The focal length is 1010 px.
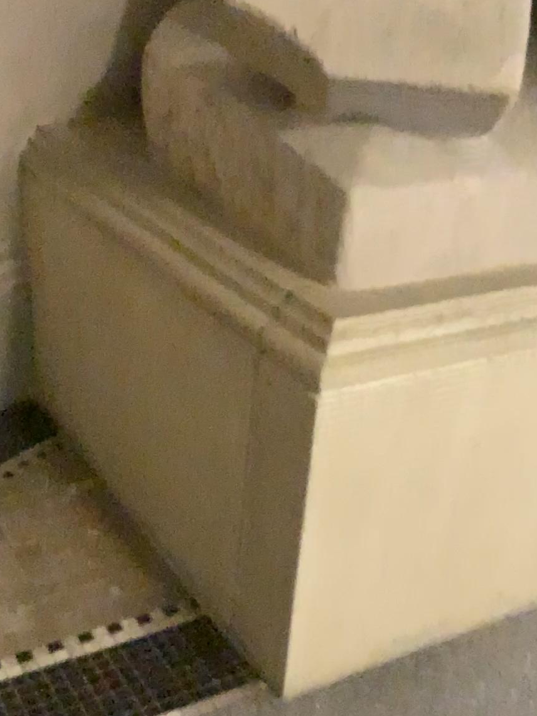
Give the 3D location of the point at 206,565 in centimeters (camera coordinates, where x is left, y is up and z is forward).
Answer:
(9, -29, 141)

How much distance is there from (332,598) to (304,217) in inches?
18.6

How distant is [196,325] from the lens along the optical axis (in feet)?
4.32

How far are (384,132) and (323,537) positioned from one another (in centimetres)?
48

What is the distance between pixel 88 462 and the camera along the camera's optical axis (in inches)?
68.8

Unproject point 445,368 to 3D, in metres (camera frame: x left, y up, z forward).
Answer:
(-0.21, -0.01, 1.20)

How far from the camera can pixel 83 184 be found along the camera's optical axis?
5.33 ft

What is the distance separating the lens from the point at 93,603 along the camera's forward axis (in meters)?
1.43

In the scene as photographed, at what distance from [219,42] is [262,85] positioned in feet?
0.57

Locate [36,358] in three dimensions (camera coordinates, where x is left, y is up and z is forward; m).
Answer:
(0.44, 0.00, 1.90)

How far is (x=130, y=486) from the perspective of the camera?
1.60 m

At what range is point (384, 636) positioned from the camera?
4.44ft

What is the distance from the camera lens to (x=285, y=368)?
1145mm

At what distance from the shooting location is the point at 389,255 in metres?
1.20

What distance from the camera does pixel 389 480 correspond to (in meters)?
1.22
